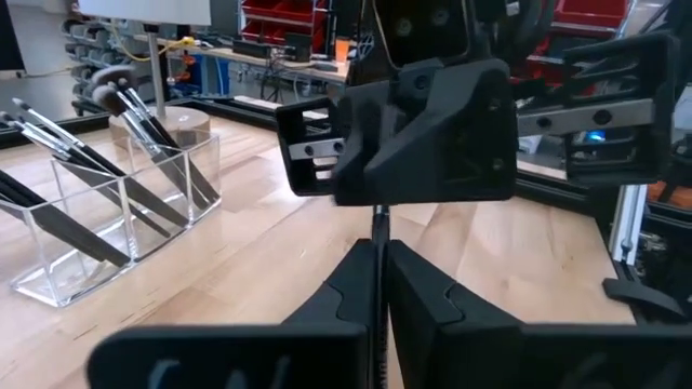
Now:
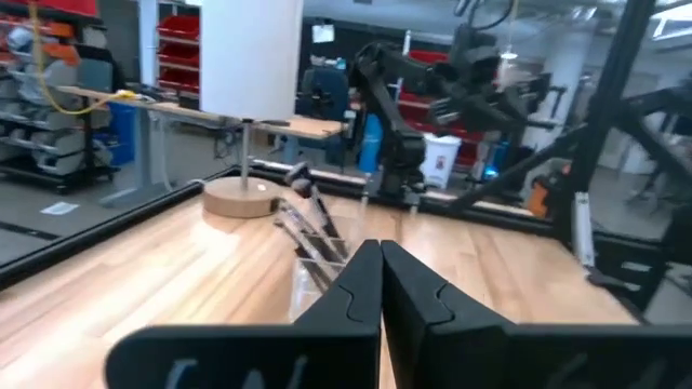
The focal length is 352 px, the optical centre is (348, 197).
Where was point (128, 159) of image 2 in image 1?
hidden
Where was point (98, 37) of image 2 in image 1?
out of view
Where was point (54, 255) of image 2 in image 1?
out of view
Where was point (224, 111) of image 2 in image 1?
[103, 11]
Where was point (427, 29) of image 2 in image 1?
out of view
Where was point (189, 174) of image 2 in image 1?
hidden
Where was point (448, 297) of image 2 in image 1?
on the gripper
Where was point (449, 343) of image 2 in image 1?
on the gripper
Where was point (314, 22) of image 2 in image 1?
out of view
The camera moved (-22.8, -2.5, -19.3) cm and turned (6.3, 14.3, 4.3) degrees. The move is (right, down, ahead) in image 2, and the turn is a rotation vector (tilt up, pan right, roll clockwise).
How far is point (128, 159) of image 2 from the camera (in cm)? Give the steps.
Same point in image 1: hidden, so can't triangulate
Estimated depth ≈ 310.2 cm
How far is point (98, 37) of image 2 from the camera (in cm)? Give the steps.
Same point in image 1: out of view, so can't triangulate
Estimated depth ≈ 248.8 cm
